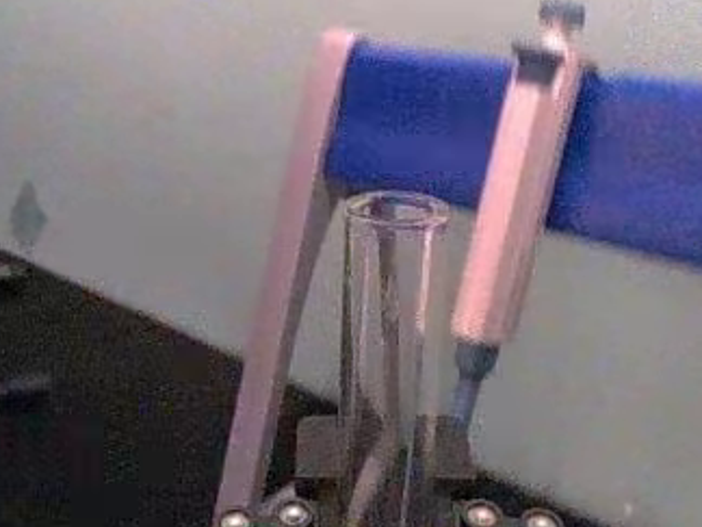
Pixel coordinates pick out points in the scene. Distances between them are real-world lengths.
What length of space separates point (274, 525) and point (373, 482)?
17 millimetres

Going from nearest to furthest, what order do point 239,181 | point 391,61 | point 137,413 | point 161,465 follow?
point 391,61
point 161,465
point 137,413
point 239,181

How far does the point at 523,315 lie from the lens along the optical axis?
1.656 feet

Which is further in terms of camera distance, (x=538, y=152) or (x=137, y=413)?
(x=137, y=413)

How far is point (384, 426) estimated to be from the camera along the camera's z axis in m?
0.139

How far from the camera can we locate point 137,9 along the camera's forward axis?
2.202 ft

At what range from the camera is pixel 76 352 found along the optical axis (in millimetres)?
677

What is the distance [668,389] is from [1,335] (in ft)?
1.675

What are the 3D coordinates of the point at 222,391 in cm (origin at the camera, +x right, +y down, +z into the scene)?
(-9.3, 9.1, 62.5)

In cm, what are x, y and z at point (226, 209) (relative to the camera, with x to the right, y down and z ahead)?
(-9.6, -4.3, 65.8)

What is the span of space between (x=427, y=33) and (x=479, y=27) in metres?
0.036

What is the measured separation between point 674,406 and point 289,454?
0.772 ft

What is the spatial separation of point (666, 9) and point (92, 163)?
0.523 m

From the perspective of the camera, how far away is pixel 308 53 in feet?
1.869

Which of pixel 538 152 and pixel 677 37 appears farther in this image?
pixel 677 37

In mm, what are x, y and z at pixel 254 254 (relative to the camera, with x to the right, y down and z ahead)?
(-73, -8, 648)

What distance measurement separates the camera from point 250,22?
0.596 m

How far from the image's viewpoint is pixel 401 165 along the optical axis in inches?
15.28

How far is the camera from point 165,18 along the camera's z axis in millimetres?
651

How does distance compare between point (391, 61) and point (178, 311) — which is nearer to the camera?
point (391, 61)

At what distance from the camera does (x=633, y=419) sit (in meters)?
0.478

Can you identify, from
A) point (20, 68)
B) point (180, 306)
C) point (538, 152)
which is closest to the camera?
point (538, 152)

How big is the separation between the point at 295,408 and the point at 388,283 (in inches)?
19.22
